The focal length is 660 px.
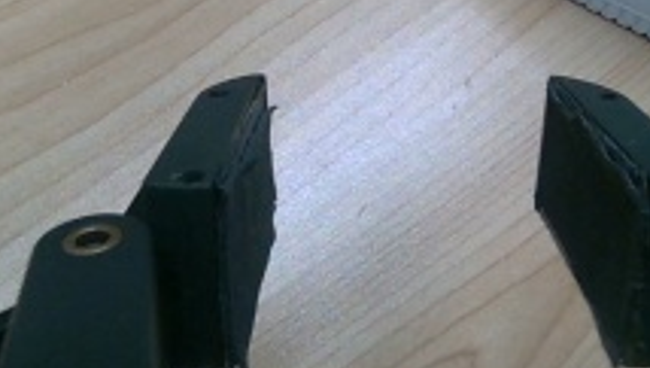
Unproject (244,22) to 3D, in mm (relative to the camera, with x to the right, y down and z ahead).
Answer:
(-22, -44, 180)

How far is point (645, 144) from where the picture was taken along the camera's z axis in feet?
0.28

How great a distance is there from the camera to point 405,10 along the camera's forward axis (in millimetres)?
188

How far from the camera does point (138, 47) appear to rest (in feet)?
0.57

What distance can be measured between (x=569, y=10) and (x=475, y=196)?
2.89 inches

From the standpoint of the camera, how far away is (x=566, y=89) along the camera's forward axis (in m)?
0.10

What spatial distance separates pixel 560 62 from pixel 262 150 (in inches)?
4.80

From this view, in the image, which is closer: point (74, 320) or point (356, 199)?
point (74, 320)

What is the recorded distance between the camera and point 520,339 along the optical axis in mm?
154

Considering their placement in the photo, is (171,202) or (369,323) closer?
(171,202)

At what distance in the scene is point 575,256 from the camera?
0.10m

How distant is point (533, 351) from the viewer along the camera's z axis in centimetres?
15.3

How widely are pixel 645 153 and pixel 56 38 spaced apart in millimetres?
146

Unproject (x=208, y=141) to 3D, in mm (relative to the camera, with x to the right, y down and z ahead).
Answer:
(-15, -6, 88)

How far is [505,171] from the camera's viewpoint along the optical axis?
0.17 m

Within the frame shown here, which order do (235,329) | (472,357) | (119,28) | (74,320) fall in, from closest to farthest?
(74,320) < (235,329) < (472,357) < (119,28)

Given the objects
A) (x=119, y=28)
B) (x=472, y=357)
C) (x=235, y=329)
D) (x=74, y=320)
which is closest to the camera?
(x=74, y=320)

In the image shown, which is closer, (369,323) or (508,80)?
(369,323)

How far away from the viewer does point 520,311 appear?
0.514 feet

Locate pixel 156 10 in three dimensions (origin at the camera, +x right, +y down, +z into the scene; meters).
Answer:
(-0.045, -0.047, 0.178)

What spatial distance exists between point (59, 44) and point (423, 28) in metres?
0.10

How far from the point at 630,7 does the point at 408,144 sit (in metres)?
0.09

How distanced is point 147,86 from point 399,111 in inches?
2.57
